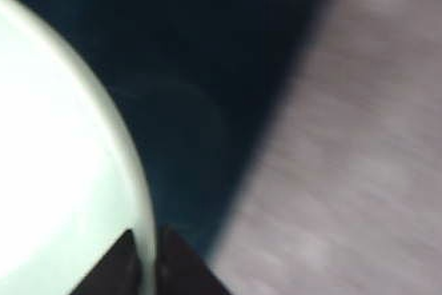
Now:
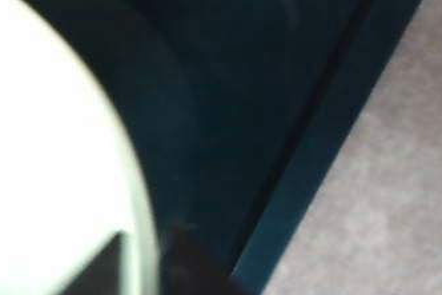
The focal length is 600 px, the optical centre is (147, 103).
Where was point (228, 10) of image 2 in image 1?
[215, 21]
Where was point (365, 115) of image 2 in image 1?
[300, 84]
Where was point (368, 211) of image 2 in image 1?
[305, 145]
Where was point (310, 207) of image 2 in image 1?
[269, 143]
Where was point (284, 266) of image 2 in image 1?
[253, 183]
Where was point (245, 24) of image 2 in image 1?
[225, 30]
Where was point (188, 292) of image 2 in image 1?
on the gripper
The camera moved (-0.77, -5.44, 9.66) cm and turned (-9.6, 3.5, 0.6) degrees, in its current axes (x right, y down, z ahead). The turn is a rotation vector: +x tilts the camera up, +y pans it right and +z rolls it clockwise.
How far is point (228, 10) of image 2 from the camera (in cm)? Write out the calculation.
In image 1: (215, 21)
Lens distortion: small
With the camera's turn undone = (215, 21) rotated by (9.6, -3.5, -0.6) degrees = (178, -85)
Parallax in y = -85 − 10 = -95 px
Pixels from centre = -85 − 103 = -188 px
Depth = (focal length × move down − pixels from centre × move ahead) / parallax = (600 × (-5.44) − (-188) × 9.66) / (-95) = (-3264 − (-1816.08)) / (-95) = -1447.92 / (-95) = 15.2 cm
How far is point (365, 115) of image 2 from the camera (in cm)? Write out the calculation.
In image 1: (300, 84)
Lens distortion: small
With the camera's turn undone = (300, 84) rotated by (9.6, -3.5, -0.6) degrees = (263, -19)
Parallax in y = -19 − 115 = -134 px
Pixels from centre = -19 − 103 = -122 px
Depth = (focal length × move down − pixels from centre × move ahead) / parallax = (600 × (-5.44) − (-122) × 9.66) / (-134) = (-3264 − (-1178.52)) / (-134) = -2085.48 / (-134) = 15.6 cm
